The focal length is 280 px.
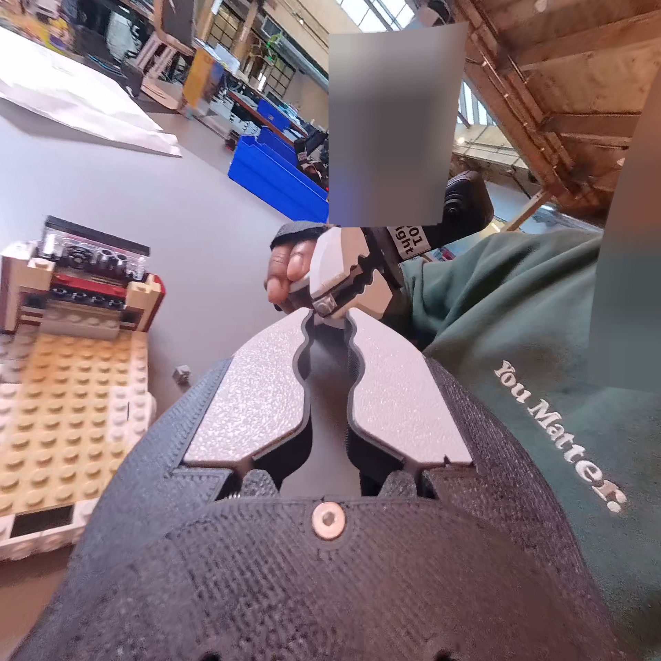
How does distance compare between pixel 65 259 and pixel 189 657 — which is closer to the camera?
pixel 189 657

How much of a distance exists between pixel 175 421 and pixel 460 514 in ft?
0.22

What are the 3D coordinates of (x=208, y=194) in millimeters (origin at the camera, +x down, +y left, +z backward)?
(-233, 208, -474)

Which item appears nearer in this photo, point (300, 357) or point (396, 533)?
point (396, 533)

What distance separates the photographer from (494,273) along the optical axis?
32.7cm

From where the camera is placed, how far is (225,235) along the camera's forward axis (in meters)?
0.40

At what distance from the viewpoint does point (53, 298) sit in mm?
145

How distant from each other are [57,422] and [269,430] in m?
0.12

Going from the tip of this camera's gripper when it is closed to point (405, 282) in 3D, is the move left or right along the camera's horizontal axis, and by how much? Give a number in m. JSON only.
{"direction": "right", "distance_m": 0.118}

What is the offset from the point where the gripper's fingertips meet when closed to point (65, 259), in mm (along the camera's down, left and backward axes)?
(-34, 158, -21)

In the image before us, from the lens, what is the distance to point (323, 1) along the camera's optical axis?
15.629ft

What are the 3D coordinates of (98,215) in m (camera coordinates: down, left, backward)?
(-0.111, 0.224, -0.268)

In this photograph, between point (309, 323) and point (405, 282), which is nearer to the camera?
point (309, 323)

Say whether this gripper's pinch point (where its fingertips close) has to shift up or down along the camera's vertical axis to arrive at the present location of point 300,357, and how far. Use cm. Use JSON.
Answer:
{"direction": "down", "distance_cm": 1.8}

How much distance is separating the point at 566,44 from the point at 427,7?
1663 millimetres

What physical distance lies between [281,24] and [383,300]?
23.945 feet

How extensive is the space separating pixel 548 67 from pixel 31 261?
5913mm

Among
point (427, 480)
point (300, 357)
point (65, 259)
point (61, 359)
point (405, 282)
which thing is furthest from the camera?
point (405, 282)

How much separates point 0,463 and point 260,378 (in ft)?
0.37

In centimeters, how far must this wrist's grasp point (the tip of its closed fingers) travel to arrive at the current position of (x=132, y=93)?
97.8

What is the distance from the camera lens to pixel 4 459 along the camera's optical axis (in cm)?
10.8

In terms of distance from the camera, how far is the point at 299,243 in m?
0.19

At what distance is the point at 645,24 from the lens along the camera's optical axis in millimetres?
2475

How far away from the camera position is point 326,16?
15.901ft

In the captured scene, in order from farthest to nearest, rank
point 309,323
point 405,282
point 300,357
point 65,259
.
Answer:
1. point 405,282
2. point 65,259
3. point 309,323
4. point 300,357

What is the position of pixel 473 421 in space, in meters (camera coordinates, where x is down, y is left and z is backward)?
(0.024, -0.038, -0.073)

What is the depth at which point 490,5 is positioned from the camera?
362.5 cm
